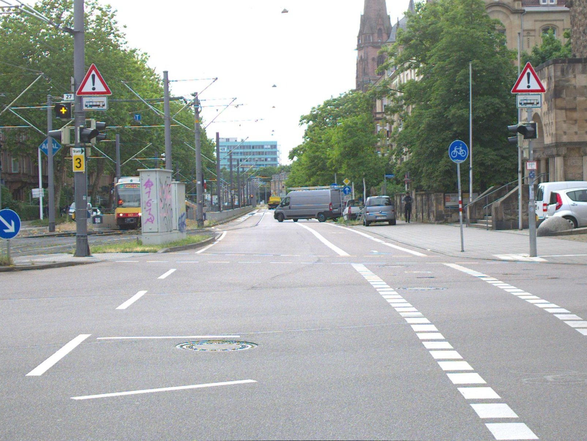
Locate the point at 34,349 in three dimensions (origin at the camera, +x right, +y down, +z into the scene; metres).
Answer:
(-2.48, 1.22, 12.07)

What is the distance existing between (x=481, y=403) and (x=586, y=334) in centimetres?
432

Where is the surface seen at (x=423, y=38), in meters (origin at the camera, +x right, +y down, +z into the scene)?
(7.53, -10.50, 72.83)

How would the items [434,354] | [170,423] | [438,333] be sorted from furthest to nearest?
[438,333] > [434,354] > [170,423]

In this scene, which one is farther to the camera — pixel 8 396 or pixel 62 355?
pixel 62 355

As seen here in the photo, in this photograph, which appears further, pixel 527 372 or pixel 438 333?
pixel 438 333

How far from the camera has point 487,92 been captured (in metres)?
66.2

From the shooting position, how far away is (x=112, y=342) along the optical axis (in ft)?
41.0

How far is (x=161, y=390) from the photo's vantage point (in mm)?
9645

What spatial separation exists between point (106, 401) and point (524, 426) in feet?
9.96

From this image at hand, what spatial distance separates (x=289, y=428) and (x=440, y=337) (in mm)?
4942

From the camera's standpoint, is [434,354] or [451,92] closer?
[434,354]

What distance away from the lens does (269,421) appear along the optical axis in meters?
8.24

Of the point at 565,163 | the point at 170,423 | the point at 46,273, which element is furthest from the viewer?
the point at 565,163

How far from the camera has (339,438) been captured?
7.73 metres

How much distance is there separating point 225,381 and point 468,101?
189ft

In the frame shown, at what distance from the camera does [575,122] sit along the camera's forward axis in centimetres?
5128

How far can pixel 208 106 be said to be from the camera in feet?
196

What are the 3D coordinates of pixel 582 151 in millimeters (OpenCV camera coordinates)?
(11916, -2837, 51677)

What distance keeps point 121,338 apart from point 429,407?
4.91 m

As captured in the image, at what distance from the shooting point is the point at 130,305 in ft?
55.7

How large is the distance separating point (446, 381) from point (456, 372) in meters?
0.50

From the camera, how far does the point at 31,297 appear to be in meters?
18.4
